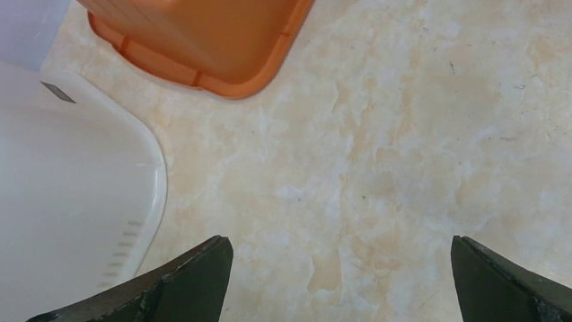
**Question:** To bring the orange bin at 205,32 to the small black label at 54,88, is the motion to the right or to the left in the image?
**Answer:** left

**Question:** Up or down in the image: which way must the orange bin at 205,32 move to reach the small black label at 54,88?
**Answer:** down

